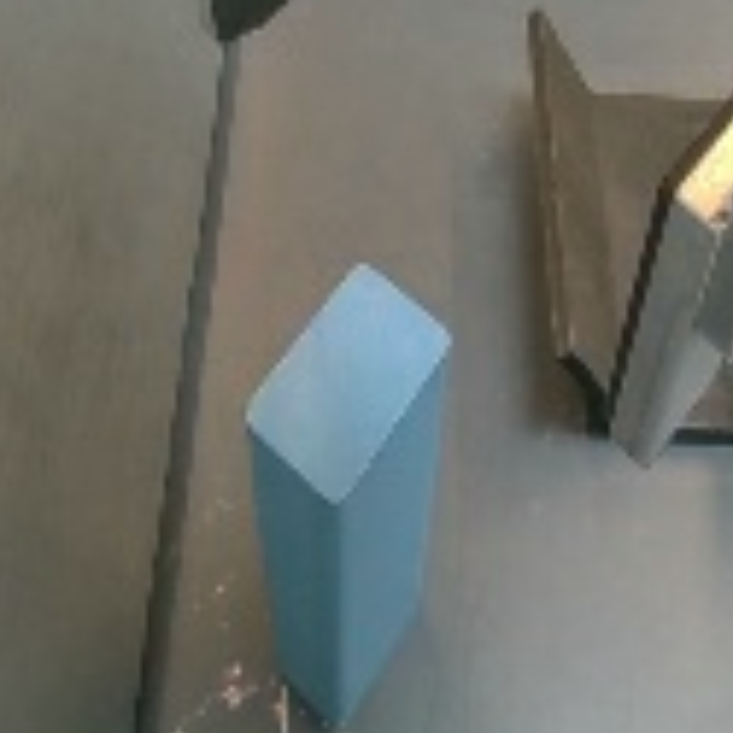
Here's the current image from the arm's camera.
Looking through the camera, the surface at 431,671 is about 27.0 cm away.
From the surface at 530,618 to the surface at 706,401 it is 8.4 cm.
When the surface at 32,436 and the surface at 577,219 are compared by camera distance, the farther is the surface at 577,219.
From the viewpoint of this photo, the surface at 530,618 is 27.7 cm away.
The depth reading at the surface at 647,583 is 28.3 cm.
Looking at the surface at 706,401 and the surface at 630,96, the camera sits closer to the surface at 706,401.
